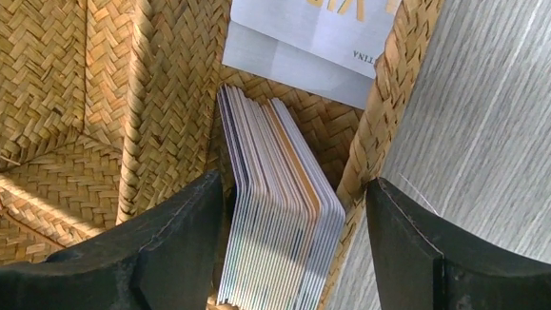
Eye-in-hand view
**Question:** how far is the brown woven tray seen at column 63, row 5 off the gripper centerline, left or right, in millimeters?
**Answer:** Estimate: 115 millimeters to the left.

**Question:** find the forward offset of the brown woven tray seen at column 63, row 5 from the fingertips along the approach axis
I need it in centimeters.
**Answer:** About 9.6 centimeters, forward only.

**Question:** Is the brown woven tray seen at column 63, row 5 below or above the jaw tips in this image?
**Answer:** In the image, the brown woven tray seen at column 63, row 5 is above the jaw tips.

